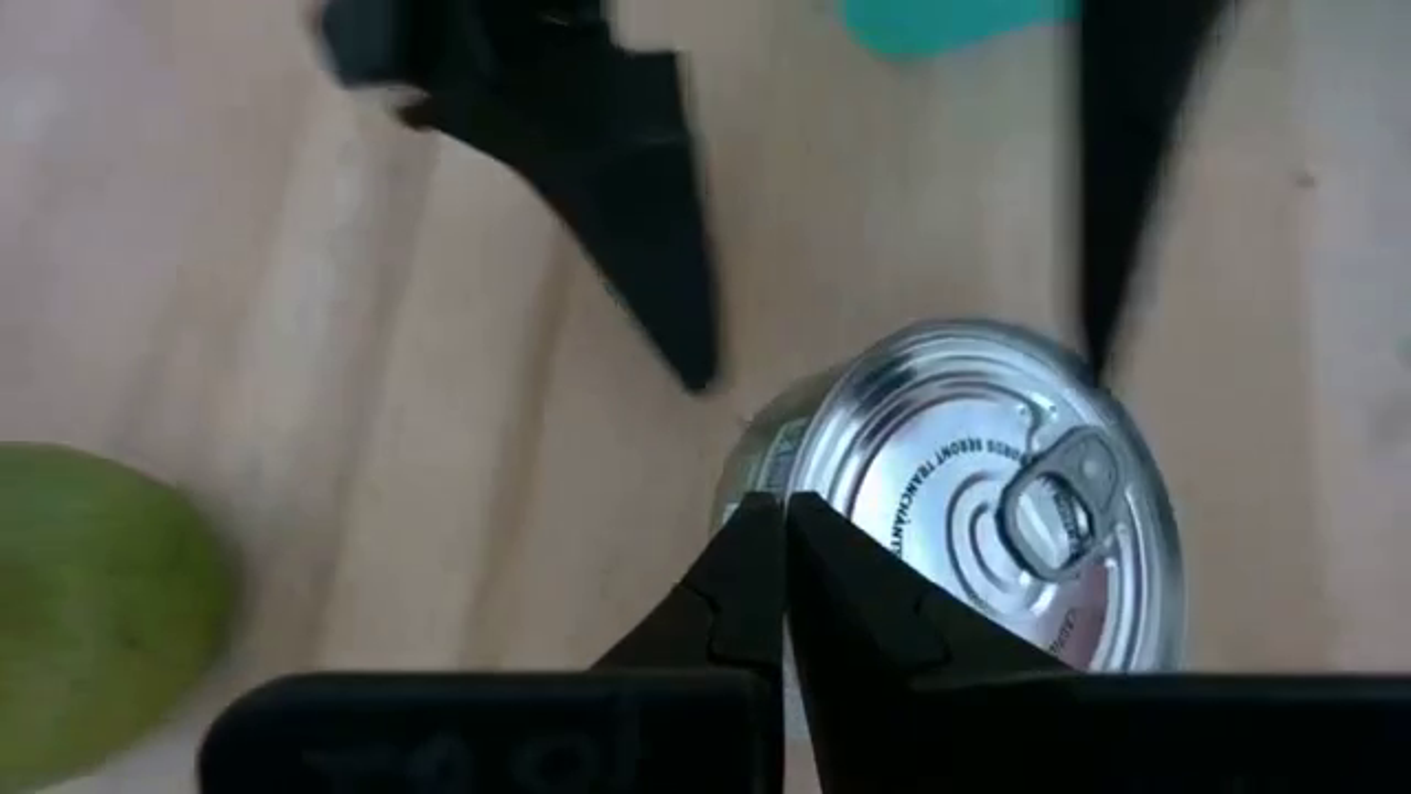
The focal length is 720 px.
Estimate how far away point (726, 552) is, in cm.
8.2
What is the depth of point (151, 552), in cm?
15.8
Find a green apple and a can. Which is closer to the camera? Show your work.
Green apple: at (115, 572), depth ~ 14.9 cm
Can: at (962, 442), depth ~ 12.2 cm
Compare the depths: 12.2 < 14.9
Answer: can
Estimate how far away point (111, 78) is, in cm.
23.2
